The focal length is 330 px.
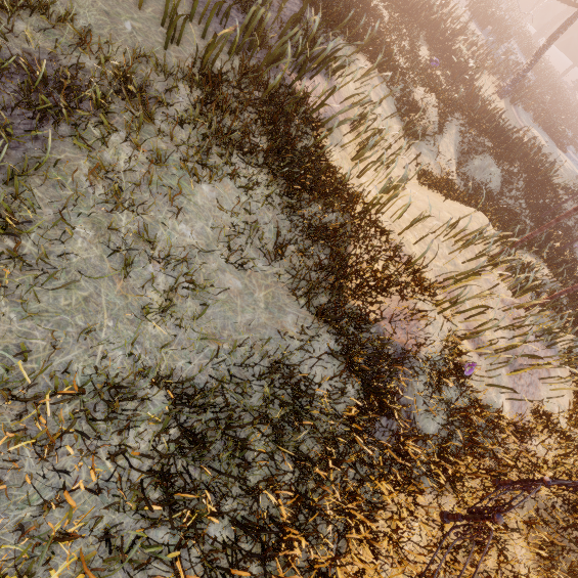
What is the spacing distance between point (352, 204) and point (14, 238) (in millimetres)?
6411

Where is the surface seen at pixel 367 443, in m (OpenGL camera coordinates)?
(1.46, -2.87, -5.96)

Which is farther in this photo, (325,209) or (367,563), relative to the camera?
(325,209)

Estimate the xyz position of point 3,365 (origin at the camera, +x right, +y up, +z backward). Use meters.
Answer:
(-2.59, -0.70, -2.95)

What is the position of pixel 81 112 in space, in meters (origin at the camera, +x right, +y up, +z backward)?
(-2.74, 2.33, -4.43)

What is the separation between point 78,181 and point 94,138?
0.80 m

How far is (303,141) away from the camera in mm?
7550

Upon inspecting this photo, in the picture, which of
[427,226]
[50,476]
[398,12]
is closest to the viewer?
[50,476]

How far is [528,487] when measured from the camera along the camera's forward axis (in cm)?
618

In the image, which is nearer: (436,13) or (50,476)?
(50,476)

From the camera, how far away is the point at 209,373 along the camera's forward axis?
437 cm

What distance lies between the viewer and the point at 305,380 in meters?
5.21

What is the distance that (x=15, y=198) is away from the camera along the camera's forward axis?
3534mm

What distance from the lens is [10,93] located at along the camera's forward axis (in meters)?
3.98

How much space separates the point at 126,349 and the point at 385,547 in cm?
508

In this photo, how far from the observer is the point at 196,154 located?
17.5ft

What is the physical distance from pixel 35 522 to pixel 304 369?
3.62 m

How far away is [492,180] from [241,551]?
1947 centimetres

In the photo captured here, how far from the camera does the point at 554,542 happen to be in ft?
22.9

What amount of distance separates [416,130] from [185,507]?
15489 mm

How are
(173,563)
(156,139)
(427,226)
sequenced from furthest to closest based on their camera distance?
(427,226)
(156,139)
(173,563)

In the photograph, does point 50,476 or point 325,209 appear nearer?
point 50,476

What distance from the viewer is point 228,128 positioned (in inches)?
238
